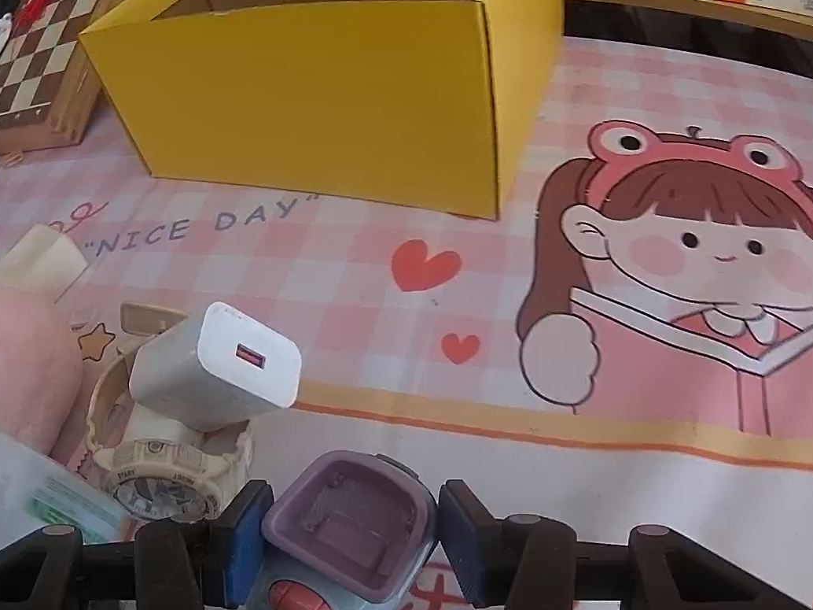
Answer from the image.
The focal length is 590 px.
**Scanning this image right to left, as in Arabic, would you reach the white charger before or after the centre?**
after

**If you swept your gaze across the photo from one side edge to the other, which edge, left or right, should you start from to reach the white charger as early as possible?**
left

